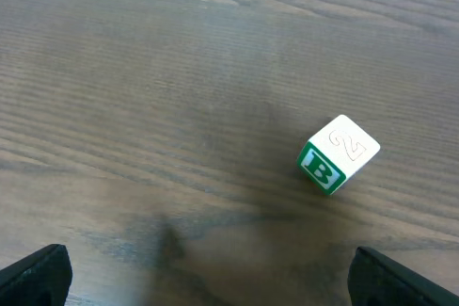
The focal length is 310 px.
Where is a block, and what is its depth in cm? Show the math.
Location: (340, 149)
Opposite edges: (310, 177), (361, 128)
Size in the image = sqrt((361 - 310)^2 + (177 - 128)^2) = 71 px
Actual size: about 4.1 cm
Distance from the camera = focal length * actual size / size in the image = 310 * 4.1 / 71 = 17.9 cm
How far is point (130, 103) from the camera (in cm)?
21.9
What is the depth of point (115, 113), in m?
0.215
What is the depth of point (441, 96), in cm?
22.8
